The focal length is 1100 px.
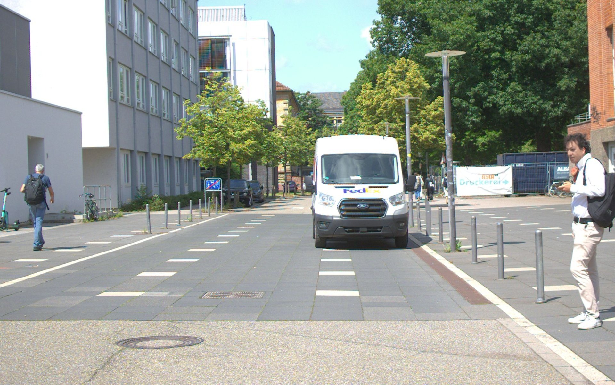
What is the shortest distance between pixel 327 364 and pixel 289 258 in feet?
37.8

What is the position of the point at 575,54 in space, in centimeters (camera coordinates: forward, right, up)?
(6703, 1648, 816)

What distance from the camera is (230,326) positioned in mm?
11071

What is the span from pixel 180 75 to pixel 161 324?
202 feet

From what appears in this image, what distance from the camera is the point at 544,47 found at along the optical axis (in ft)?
224

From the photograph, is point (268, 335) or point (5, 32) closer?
point (268, 335)

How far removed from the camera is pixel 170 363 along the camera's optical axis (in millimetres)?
8979

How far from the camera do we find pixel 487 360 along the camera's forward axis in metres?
9.02

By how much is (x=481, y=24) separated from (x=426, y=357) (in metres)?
60.8

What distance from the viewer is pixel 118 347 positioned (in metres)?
9.73

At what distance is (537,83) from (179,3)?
23.8 m

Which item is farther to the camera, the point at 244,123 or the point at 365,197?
the point at 244,123

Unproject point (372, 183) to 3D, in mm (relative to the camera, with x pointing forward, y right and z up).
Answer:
(23079, 1404, 104)

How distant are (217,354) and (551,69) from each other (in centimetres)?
6385

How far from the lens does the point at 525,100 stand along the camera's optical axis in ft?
227

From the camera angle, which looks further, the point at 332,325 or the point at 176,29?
the point at 176,29

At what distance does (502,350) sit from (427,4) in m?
66.9

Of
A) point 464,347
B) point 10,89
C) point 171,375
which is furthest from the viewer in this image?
point 10,89

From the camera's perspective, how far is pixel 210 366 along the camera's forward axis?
8645 millimetres

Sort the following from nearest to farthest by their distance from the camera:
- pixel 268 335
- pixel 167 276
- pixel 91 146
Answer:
pixel 268 335 → pixel 167 276 → pixel 91 146

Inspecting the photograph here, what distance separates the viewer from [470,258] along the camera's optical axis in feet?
64.1

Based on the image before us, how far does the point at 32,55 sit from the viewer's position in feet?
144

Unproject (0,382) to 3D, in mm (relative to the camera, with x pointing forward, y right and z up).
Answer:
(8016, -2229, -1404)
